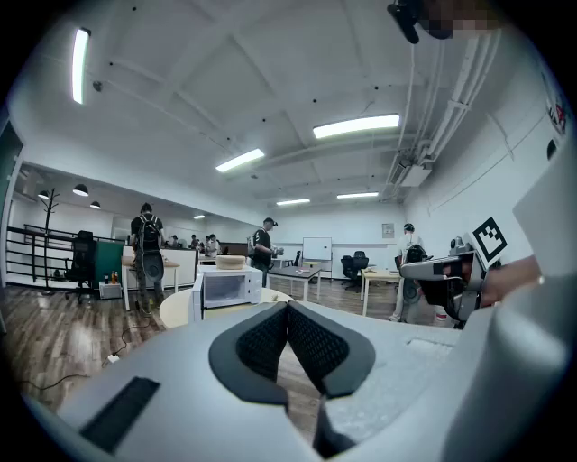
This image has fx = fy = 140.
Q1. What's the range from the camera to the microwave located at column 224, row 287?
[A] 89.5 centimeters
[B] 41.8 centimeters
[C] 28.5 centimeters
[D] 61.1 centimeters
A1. A

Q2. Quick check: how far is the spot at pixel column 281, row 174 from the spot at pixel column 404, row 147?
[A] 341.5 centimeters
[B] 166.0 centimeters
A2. A

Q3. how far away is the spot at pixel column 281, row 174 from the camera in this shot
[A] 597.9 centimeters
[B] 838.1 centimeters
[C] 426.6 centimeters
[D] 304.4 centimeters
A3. C

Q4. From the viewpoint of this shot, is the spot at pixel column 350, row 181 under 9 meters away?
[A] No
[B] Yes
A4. B

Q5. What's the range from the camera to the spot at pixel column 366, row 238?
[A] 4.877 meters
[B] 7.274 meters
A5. A

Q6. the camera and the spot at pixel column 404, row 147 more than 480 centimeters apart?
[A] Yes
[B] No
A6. B

